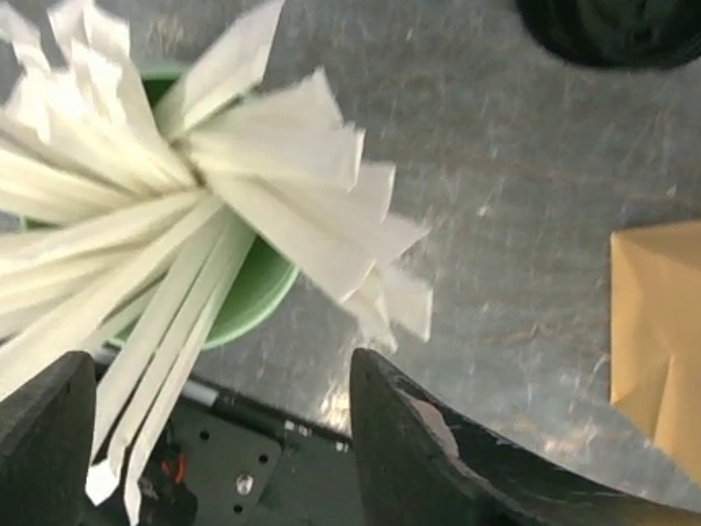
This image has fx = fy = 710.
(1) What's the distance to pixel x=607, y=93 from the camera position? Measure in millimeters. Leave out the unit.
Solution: 416
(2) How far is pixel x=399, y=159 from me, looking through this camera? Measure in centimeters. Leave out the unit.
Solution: 41.0
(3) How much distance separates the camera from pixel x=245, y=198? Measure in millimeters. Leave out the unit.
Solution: 239
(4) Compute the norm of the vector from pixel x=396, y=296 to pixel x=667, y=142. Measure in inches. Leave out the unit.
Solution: 11.7
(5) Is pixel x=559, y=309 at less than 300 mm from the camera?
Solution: no
